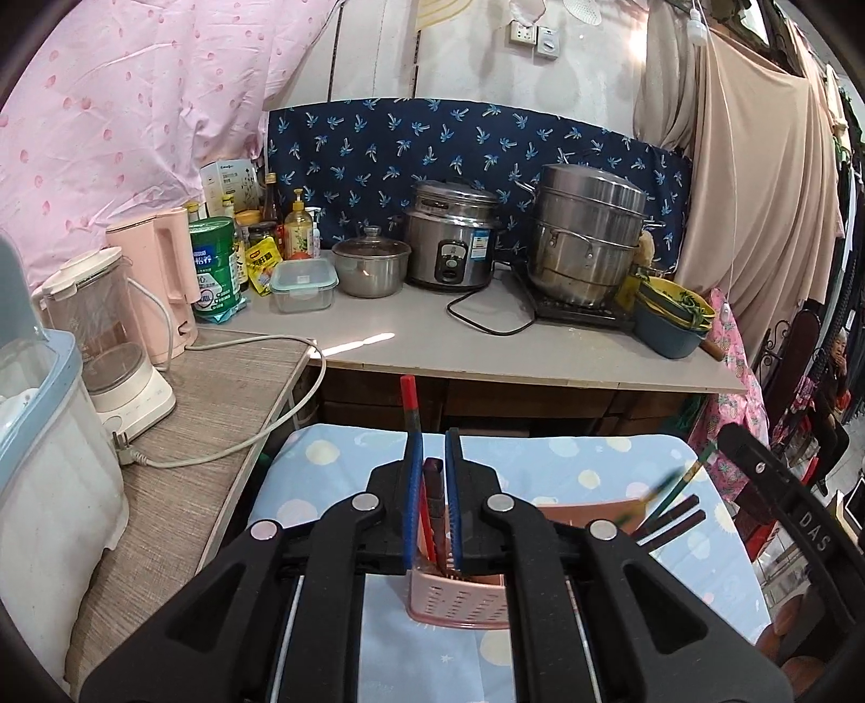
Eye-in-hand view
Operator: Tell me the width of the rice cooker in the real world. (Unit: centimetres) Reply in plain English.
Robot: To fit around the rice cooker, the fingers should spread 22.1 cm.
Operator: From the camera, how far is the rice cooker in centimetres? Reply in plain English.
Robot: The photo places the rice cooker at a depth of 72.2 cm.
